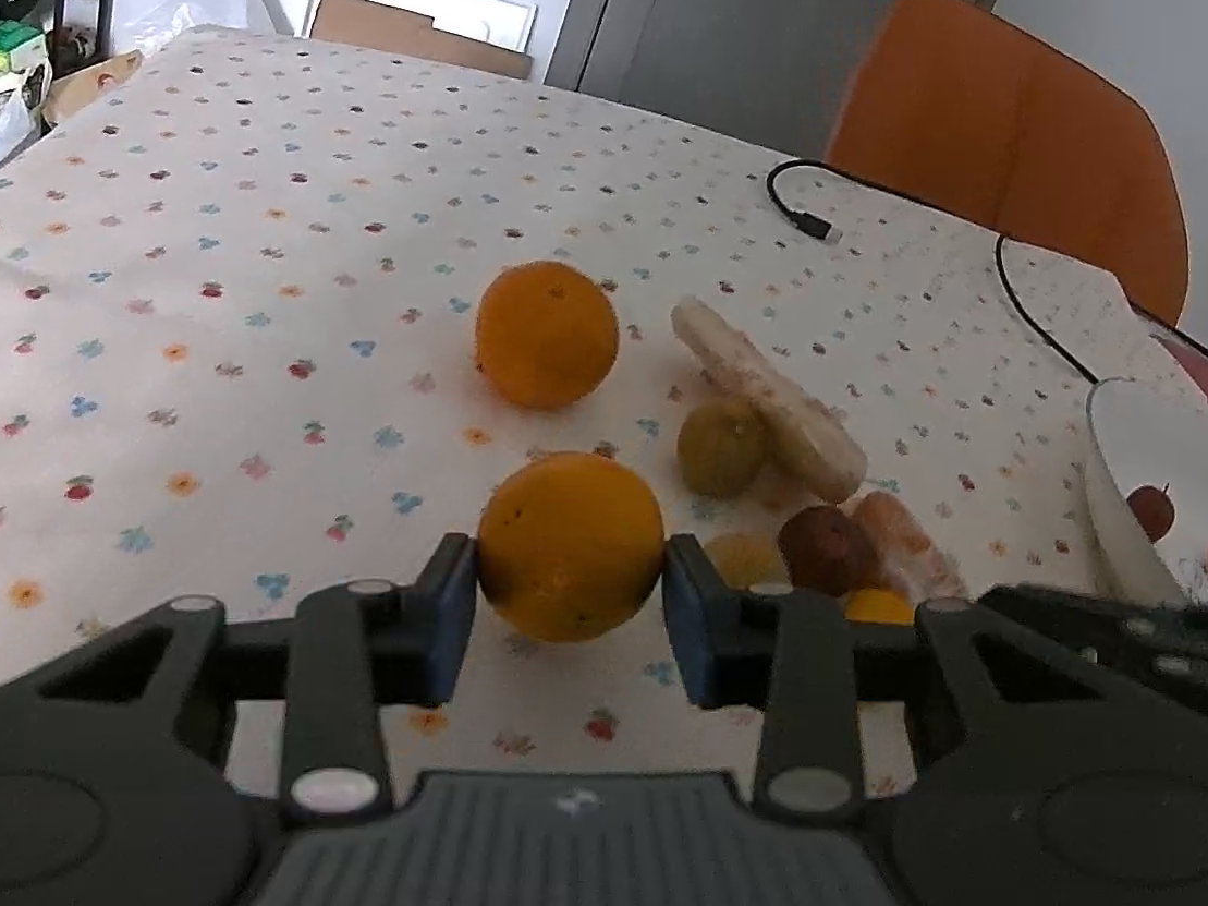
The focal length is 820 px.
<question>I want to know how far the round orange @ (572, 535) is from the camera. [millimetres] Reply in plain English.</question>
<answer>Close to 141 millimetres.</answer>
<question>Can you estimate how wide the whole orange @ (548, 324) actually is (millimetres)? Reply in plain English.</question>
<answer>Roughly 41 millimetres.</answer>
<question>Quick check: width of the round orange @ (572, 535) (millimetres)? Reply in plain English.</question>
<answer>Something like 34 millimetres.</answer>
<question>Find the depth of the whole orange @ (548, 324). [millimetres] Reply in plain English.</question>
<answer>Roughly 225 millimetres.</answer>
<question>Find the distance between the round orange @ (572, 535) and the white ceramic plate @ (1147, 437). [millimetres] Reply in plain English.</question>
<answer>It's about 318 millimetres.</answer>
